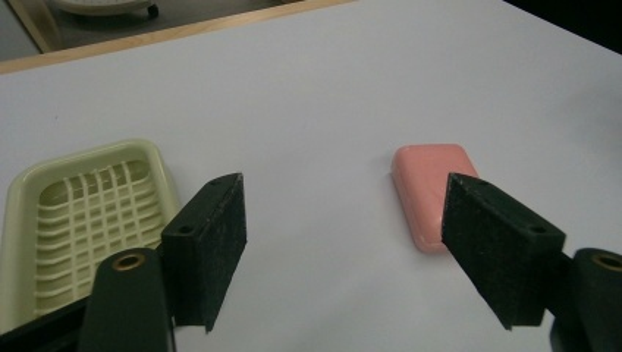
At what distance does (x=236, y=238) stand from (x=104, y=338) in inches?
1.78

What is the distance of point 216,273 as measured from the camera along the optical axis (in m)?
0.08

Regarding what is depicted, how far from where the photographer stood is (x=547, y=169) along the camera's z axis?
26.3cm

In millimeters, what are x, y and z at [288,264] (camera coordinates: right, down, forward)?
(-14, 55, 199)

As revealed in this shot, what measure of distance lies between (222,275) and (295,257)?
126 mm

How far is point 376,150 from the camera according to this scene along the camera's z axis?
0.875 ft

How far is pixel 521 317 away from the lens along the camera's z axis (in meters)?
0.07

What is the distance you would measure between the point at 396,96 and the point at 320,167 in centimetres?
12.5

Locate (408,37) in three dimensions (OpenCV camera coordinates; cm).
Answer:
(12.1, -17.2, 39.3)

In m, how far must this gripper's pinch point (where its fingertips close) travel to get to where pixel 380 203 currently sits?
0.13

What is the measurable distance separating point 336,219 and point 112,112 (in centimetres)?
21.9

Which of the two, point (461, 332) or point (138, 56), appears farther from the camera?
point (138, 56)

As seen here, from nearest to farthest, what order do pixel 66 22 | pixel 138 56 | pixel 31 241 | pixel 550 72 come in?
1. pixel 31 241
2. pixel 138 56
3. pixel 550 72
4. pixel 66 22

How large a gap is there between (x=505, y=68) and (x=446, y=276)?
28.0cm

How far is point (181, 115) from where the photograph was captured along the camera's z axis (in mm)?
282

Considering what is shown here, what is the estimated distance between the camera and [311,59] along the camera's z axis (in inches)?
13.71

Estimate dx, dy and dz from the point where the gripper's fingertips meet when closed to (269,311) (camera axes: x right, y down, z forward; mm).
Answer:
(-34, 70, 68)

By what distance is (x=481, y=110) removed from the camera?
0.31 metres

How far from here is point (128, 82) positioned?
30.6 cm

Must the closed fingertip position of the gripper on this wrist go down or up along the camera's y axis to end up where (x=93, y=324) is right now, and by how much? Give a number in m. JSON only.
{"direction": "down", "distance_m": 0.016}

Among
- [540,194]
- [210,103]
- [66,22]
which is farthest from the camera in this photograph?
[66,22]

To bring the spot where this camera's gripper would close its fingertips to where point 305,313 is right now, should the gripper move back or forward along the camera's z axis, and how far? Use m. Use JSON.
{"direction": "forward", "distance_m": 0.068}

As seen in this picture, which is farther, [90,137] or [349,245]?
[90,137]

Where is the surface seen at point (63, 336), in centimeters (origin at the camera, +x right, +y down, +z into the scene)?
(-4.7, 3.0, 6.0)

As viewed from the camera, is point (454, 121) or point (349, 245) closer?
point (349, 245)

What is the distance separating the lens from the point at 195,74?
0.32 metres

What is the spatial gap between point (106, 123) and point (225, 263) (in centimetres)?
25.1
